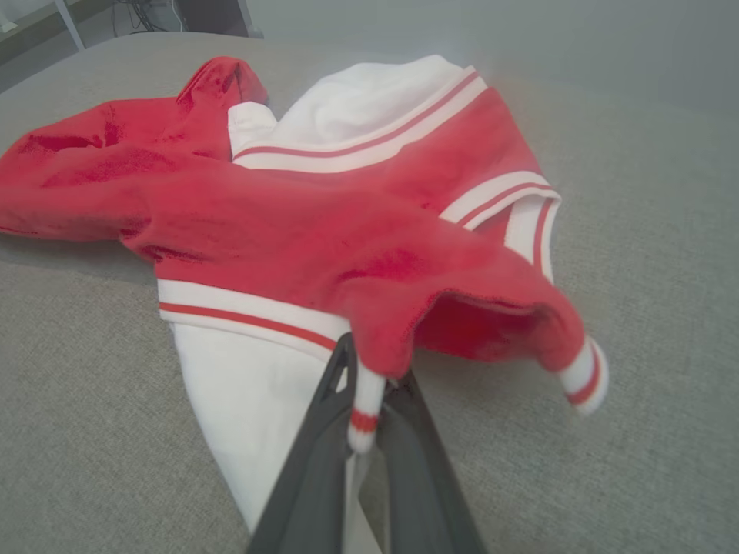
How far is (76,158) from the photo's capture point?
0.218 meters

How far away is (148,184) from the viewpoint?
181 mm

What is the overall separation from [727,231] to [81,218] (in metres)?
0.329

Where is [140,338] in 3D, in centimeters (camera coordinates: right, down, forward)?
(-11.2, 3.0, 18.4)

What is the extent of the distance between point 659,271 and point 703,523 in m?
0.106

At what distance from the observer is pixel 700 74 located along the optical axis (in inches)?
17.95

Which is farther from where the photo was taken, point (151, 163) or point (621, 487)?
point (151, 163)

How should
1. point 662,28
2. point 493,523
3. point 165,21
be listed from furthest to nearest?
1. point 165,21
2. point 662,28
3. point 493,523

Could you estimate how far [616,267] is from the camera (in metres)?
0.183

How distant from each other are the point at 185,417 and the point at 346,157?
0.511ft

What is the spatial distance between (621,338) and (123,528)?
0.214 m

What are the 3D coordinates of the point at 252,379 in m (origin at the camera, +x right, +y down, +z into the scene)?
(-0.043, 0.038, 0.140)

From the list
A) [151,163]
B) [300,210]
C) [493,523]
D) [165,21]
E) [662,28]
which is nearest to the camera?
[493,523]

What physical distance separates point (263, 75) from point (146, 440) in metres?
0.330

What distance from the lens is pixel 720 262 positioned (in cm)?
18.2

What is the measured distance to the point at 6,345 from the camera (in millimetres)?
200

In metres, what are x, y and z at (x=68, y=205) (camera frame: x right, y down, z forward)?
(-0.154, -0.036, 0.189)

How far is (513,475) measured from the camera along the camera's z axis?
134mm

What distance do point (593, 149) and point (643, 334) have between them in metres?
0.136

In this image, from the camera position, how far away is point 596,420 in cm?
14.2

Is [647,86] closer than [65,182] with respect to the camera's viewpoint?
No

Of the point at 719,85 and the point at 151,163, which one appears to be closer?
the point at 151,163

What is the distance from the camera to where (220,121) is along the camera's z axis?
0.245 meters
